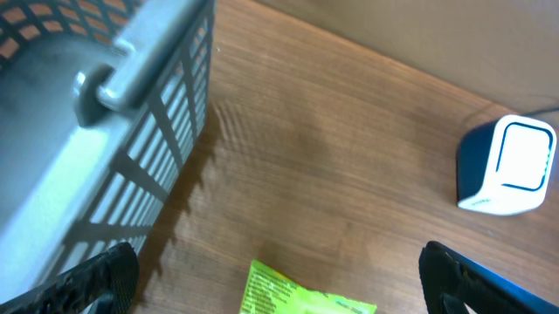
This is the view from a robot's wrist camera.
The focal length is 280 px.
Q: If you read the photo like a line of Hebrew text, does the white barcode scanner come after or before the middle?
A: Before.
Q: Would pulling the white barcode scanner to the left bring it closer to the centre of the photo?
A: Yes.
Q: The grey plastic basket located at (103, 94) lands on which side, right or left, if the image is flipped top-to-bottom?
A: Left.
